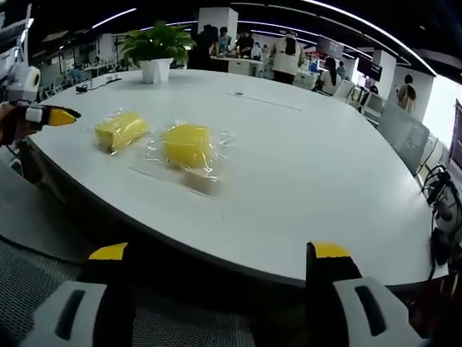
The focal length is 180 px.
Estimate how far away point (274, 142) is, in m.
0.35
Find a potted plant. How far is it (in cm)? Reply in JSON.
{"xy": [152, 48], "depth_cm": 62.8}
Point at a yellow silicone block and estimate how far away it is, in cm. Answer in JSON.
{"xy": [187, 142], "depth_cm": 25.7}
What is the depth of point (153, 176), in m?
0.25
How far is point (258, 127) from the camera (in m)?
0.41
